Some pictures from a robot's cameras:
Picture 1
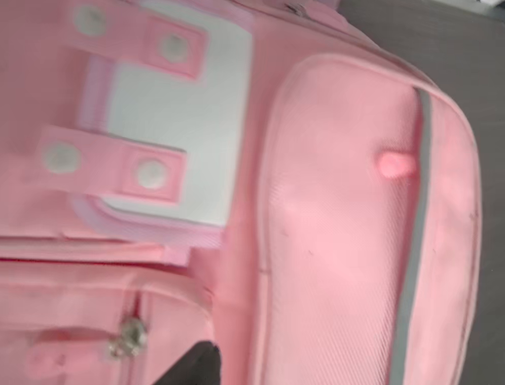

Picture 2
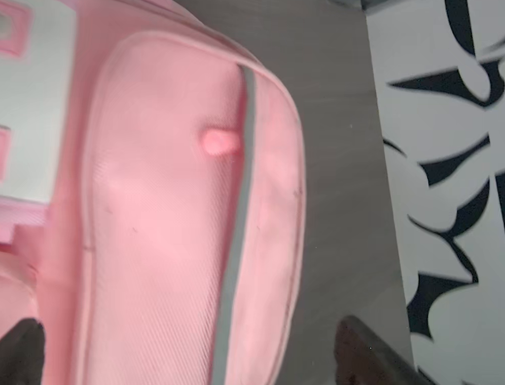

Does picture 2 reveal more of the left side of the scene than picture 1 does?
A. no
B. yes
A.
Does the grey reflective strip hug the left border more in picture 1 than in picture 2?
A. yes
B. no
B.
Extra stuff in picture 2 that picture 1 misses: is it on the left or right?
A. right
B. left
A.
